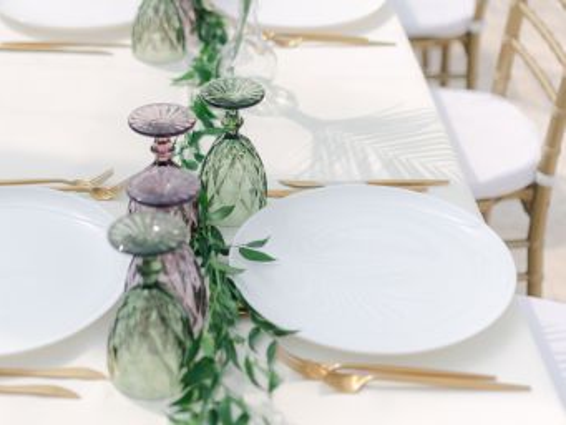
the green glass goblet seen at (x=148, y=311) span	17 centimeters
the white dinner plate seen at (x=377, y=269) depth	163 centimeters
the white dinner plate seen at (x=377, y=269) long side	30 centimeters
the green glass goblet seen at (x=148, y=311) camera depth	140 centimeters
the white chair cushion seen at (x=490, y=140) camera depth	245 centimeters
